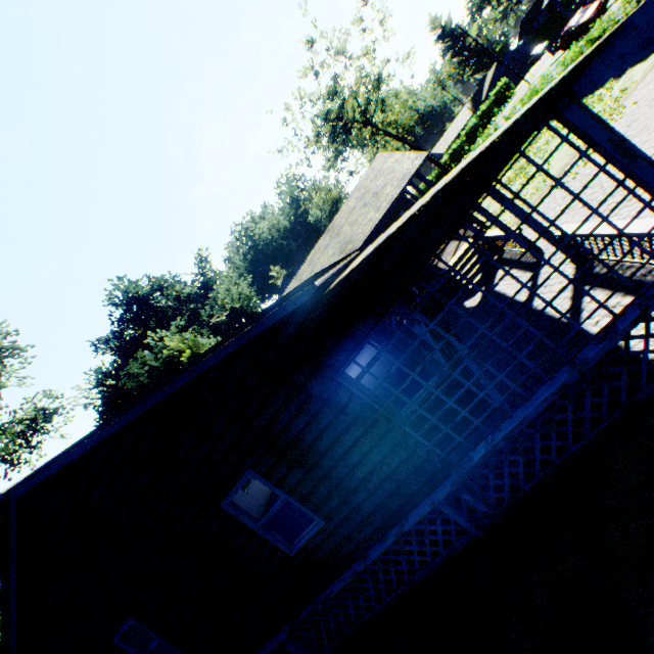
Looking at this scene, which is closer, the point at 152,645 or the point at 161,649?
the point at 152,645

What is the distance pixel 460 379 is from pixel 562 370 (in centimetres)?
130

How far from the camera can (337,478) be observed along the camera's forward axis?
17.4 feet

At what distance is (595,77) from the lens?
146 inches

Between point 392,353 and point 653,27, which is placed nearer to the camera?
point 653,27

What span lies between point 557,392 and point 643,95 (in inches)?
493

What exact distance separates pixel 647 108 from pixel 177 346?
37.0 meters

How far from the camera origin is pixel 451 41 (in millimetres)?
75625

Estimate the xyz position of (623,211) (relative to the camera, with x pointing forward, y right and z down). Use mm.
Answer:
(7430, 6745, -2635)

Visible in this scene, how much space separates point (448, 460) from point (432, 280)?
33.6 ft

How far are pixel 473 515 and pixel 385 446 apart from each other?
187cm

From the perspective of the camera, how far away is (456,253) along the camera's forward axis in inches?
536

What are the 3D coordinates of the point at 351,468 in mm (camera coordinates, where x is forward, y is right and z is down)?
(5203, 382, 2252)

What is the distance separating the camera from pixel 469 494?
5.06 meters

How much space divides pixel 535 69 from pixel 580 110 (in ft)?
206

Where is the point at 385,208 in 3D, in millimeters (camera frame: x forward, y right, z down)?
(12992, 2335, -4689)

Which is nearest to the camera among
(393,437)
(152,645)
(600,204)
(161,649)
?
(600,204)

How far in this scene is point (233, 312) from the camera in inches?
1854

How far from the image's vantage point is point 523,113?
3246 mm

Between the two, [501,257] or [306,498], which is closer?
[306,498]

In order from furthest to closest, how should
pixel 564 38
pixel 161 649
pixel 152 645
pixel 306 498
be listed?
pixel 564 38, pixel 161 649, pixel 152 645, pixel 306 498

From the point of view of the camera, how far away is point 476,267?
40.1 ft

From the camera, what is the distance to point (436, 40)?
247 ft
